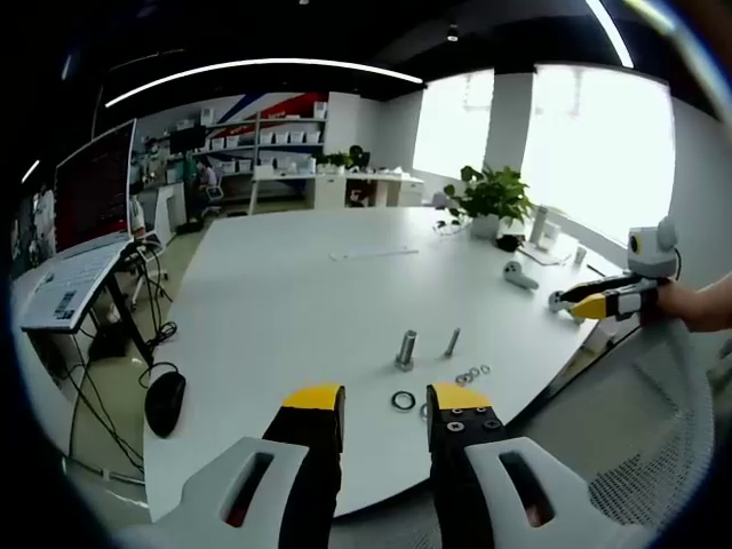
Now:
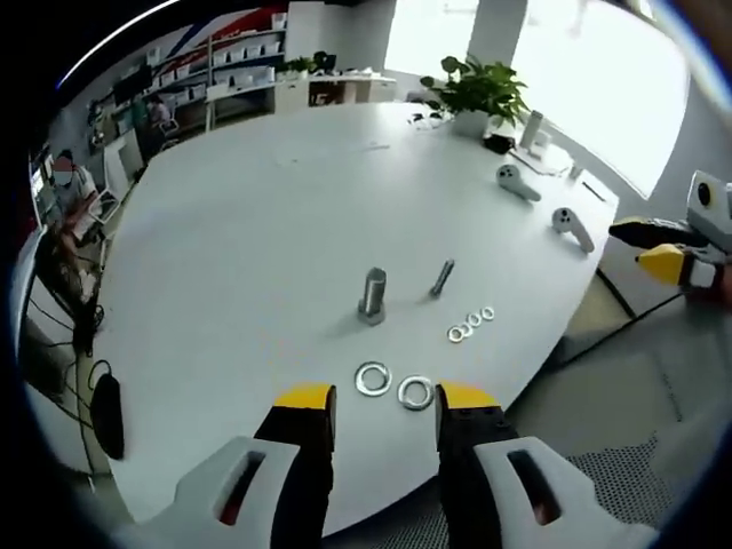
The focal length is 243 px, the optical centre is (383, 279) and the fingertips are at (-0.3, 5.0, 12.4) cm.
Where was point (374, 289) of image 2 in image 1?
[409, 344]
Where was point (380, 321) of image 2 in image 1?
[410, 369]
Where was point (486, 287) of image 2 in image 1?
[487, 351]
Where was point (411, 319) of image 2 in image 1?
[431, 369]
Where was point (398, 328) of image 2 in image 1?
[422, 374]
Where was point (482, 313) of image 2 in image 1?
[482, 368]
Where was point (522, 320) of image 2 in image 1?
[512, 374]
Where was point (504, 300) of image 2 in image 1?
[500, 360]
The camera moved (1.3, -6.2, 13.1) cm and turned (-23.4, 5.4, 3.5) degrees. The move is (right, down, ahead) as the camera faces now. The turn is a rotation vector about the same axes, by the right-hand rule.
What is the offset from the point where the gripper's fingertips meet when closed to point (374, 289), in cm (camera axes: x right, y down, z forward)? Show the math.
In image 1: (409, 344)
Lens distortion: small
With the camera's turn undone = (409, 344) rotated by (23.4, -5.4, -3.5) degrees = (386, 242)
Shift in y = 242 - 289 = -47 px
Pixels from centre = 242 - 279 = -37 px
Depth = (focal length · move down - pixels from centre · move ahead) / shift = (243 · (-6.2) - (-37) · 13.1) / (-47) = (-1506.6 - (-484.7)) / (-47) = -1021.9 / (-47) = 21.7 cm
Right of the camera = (x - centre x) · depth / focal length = (374 - 383) · 21.7 / 243 = -0.8 cm
Down from the camera = (y - centre y) · depth / focal length = (289 - 279) · 21.7 / 243 = 0.9 cm
Offset = (right, down, depth) - fingertips = (-0.8, 0.9, 21.7) - (-0.3, 5.0, 12.4) = (-0.5, -4.1, 9.3) cm
Between the fingers? no
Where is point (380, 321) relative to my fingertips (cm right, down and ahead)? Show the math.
In image 1: (410, 369)
Lens distortion: too large to triangulate
Depth by eye ≈ 26.0 cm
Right of the camera = (x - centre x) · depth / focal length = (380 - 383) · 26.0 / 243 = -0.3 cm
Down from the camera = (y - centre y) · depth / focal length = (321 - 279) · 26.0 / 243 = 4.5 cm
Offset = (right, down, depth) - fingertips = (-0.3, 4.5, 26.0) - (-0.3, 5.0, 12.4) = (0.0, -0.5, 13.6) cm
Between the fingers? no
